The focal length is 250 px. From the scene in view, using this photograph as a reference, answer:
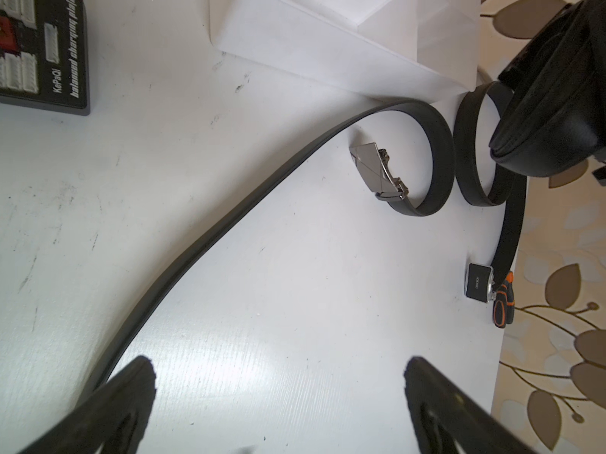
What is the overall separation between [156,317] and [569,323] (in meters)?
0.86

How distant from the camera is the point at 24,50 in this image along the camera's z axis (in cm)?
13.3

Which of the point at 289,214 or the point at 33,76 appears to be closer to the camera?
the point at 33,76

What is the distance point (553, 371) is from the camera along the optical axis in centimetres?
64.4

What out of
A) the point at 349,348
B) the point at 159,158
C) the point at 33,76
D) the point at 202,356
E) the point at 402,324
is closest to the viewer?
the point at 33,76

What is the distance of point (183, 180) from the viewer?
207mm

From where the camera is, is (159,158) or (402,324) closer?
(159,158)

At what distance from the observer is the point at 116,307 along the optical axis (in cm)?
18.3

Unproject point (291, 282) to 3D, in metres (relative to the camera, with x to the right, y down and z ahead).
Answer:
(-0.014, 0.058, 0.280)

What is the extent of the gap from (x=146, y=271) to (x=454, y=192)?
49.6 centimetres

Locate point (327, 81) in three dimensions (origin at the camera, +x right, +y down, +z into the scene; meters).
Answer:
(0.026, -0.153, 0.288)

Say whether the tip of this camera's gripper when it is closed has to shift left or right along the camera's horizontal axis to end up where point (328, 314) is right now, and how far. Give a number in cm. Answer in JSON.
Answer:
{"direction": "right", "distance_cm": 3.9}

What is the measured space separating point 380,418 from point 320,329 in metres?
0.19

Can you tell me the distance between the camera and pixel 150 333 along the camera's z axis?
199 millimetres

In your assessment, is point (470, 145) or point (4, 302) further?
point (470, 145)

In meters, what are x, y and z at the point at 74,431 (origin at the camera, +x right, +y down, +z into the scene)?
(-0.056, 0.047, 0.057)

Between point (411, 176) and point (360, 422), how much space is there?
34.0 cm

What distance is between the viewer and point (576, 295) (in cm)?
64.7

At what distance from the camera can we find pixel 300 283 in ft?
0.94

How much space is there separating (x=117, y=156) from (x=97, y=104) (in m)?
0.04

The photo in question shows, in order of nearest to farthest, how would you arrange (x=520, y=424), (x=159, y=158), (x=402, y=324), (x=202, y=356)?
(x=159, y=158)
(x=202, y=356)
(x=402, y=324)
(x=520, y=424)

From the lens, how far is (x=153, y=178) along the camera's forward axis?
7.59 inches

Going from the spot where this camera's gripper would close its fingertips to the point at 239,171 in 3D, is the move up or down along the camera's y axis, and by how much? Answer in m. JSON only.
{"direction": "up", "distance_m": 0.099}

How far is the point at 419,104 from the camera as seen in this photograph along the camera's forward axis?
36.0 centimetres

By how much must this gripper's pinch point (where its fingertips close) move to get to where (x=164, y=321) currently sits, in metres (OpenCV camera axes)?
(-0.109, 0.025, 0.110)

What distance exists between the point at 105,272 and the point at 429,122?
441mm

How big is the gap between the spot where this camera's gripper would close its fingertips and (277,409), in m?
0.23
